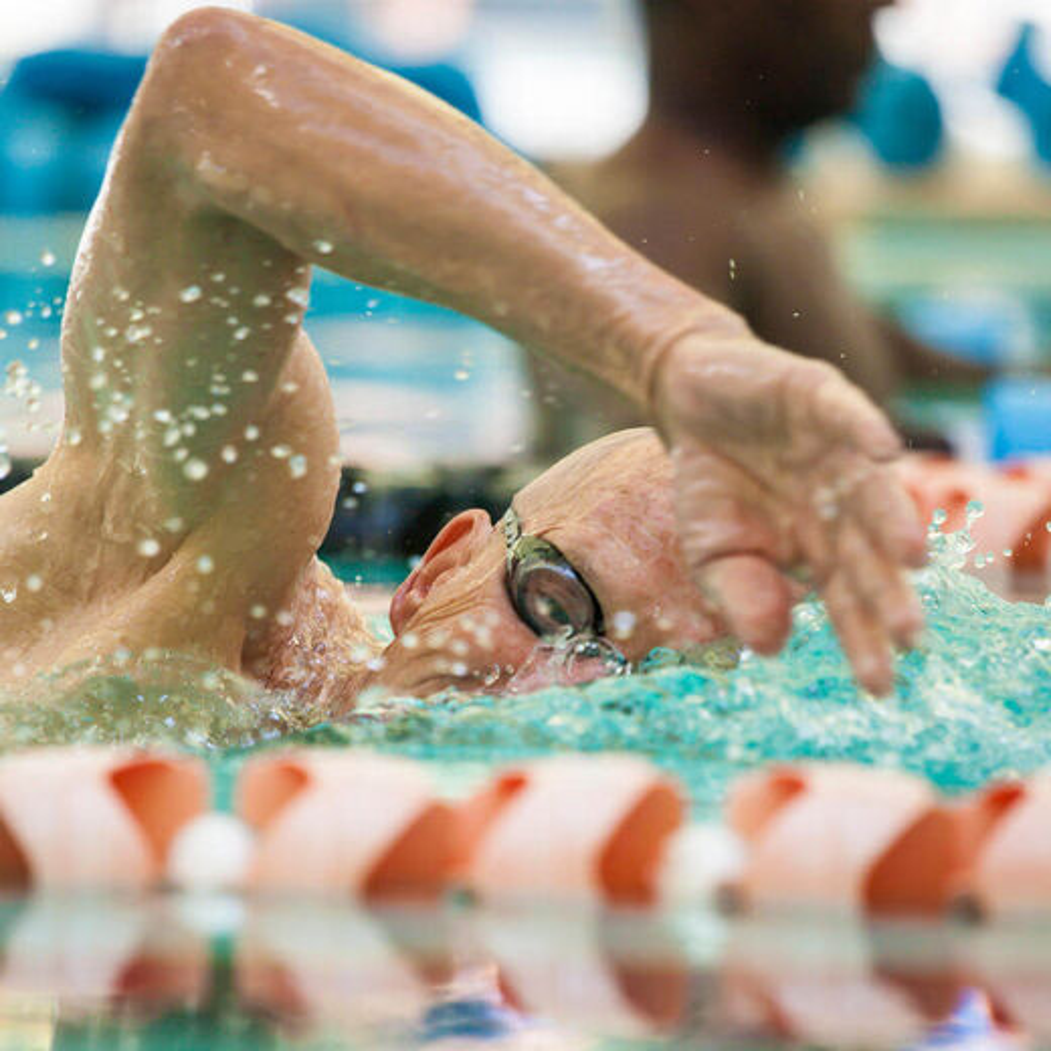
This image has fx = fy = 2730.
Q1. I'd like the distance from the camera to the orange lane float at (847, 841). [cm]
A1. The camera is 114.6 cm from the orange lane float at (847, 841).

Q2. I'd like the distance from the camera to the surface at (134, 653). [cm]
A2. The camera is 154.3 cm from the surface at (134, 653).

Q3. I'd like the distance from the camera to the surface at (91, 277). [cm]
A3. The camera is 147.3 cm from the surface at (91, 277).

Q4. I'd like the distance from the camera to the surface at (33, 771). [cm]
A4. The camera is 120.1 cm from the surface at (33, 771).

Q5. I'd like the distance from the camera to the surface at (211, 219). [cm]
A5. The camera is 139.1 cm from the surface at (211, 219).

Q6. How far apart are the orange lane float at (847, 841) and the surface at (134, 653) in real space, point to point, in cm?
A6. I'd say 53.8 cm.

